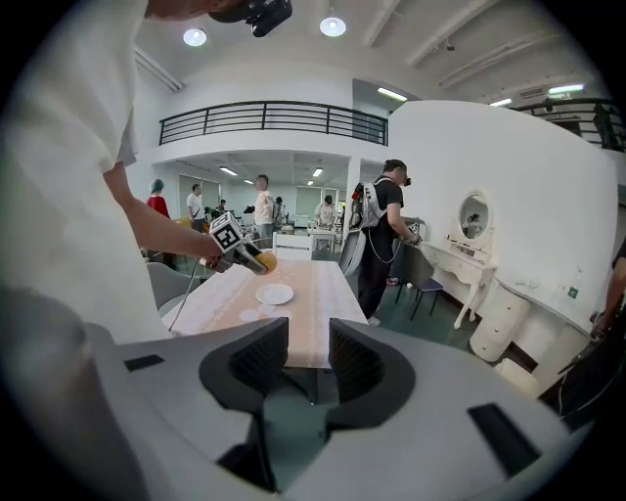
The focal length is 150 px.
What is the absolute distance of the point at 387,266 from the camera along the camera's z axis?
1.144 m

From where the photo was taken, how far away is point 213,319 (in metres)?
0.406

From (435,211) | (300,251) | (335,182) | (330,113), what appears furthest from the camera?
(335,182)

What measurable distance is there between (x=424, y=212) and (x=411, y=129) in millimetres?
1831

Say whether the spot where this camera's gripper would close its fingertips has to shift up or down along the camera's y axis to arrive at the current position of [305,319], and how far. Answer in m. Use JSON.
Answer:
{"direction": "down", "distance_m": 0.193}

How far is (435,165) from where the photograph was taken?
186.9 centimetres

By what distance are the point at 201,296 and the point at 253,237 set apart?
180.2 centimetres

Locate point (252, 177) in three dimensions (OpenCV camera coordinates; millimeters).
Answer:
(-2373, -2731, 5301)

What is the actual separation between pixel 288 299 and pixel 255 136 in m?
3.731

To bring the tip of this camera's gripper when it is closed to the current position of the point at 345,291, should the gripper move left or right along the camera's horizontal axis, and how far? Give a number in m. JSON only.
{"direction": "right", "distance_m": 0.158}

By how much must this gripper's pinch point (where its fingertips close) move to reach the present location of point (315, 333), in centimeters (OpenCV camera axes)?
(1.4, 21.0, 30.6)

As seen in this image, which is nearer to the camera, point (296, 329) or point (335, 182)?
point (296, 329)

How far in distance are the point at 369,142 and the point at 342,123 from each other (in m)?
0.796

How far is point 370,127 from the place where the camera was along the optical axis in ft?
9.948

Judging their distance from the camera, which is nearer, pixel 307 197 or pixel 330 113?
pixel 330 113

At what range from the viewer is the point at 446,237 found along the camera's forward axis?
1755 millimetres

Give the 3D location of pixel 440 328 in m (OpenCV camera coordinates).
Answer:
(1.426, 0.912, 1.222)

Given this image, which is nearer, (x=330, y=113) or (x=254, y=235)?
(x=254, y=235)

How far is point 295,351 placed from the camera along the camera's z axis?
0.346 m

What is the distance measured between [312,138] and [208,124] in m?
2.727

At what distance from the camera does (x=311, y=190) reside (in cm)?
549.5

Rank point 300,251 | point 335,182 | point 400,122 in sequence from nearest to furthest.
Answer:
point 300,251 → point 400,122 → point 335,182

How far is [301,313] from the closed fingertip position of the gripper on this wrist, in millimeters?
431

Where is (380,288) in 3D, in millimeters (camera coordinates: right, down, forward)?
(585, 357, 1185)

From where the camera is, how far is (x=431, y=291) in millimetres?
1263

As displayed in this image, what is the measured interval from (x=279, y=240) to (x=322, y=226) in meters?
2.475

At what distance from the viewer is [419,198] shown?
7.628ft
